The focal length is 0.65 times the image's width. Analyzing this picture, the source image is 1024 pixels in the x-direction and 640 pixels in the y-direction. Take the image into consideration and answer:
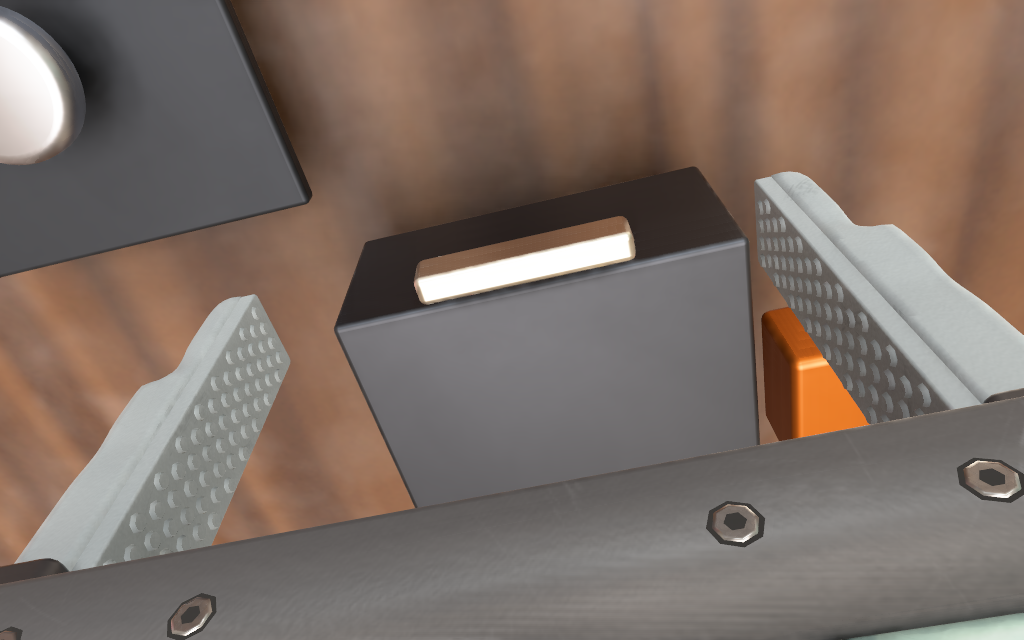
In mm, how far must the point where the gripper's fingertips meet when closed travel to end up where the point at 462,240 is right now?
75

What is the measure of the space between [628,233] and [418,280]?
2.05 inches

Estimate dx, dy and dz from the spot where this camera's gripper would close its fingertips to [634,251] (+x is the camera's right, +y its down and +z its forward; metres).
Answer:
(0.031, -0.007, 0.011)

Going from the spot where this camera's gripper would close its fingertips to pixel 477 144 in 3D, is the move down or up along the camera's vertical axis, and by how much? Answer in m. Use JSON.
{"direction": "up", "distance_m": 0.054}

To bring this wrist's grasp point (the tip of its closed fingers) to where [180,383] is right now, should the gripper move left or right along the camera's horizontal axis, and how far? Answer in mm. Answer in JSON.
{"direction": "left", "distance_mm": 60}

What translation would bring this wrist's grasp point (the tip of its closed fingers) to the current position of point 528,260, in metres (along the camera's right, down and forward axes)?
(0.006, -0.005, 0.011)

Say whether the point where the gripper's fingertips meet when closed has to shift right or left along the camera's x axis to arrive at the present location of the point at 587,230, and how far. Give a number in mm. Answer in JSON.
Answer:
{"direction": "right", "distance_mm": 20}

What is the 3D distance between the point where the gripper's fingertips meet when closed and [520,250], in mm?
16

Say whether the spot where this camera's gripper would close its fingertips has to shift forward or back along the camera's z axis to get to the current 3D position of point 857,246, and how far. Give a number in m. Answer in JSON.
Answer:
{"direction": "back", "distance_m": 0.043}

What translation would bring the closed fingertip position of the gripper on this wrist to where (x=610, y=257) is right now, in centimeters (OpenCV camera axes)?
(2.5, -0.5, 1.1)

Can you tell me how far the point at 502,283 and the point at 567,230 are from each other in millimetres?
21

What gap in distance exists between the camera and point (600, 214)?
0.709 ft

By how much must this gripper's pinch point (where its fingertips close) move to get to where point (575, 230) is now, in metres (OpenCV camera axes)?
(0.017, -0.012, 0.016)

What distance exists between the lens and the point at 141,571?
7.0 cm

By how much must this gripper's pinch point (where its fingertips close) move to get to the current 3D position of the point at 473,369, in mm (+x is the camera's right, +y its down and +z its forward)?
(-10, 25, 52)

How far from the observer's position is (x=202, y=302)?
0.28 m

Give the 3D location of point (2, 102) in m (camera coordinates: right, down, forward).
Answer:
(-0.136, -0.058, 0.181)

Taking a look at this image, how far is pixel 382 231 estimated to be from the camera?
0.26 metres

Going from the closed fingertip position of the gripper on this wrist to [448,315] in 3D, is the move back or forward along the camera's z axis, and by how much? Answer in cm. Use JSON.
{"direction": "forward", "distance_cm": 4.1}
